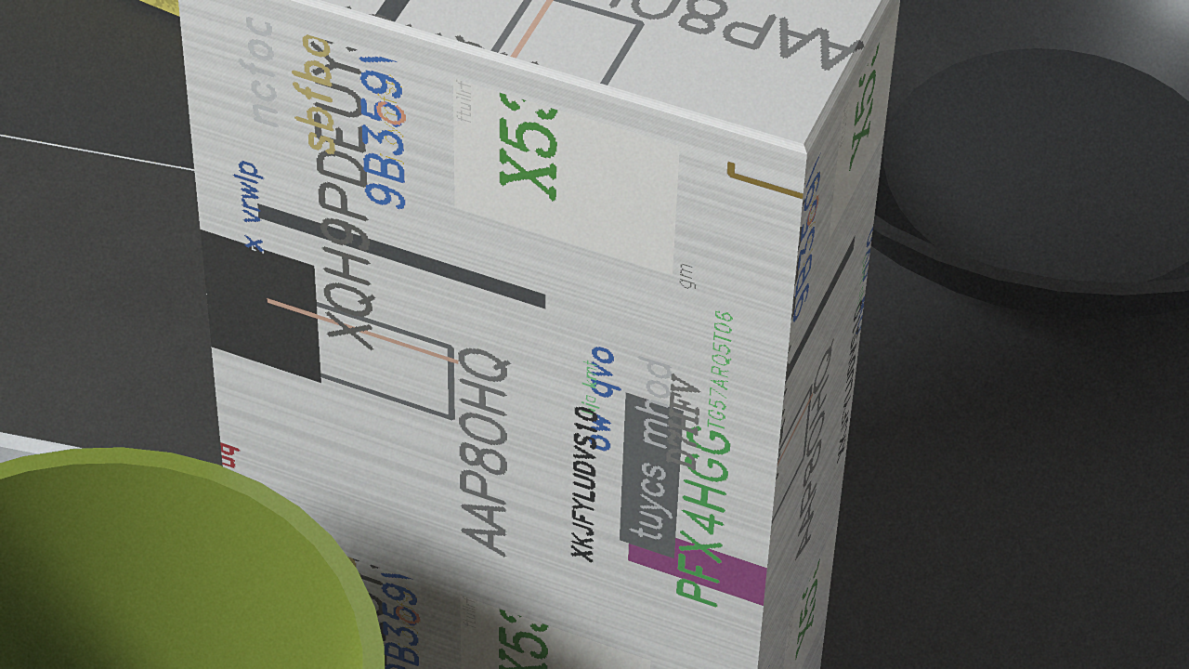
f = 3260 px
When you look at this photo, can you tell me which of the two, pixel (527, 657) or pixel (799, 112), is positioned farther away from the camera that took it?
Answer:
pixel (527, 657)
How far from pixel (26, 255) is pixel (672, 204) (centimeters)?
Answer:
about 22.0 cm
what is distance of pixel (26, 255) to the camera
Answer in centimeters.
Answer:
about 61.3 cm
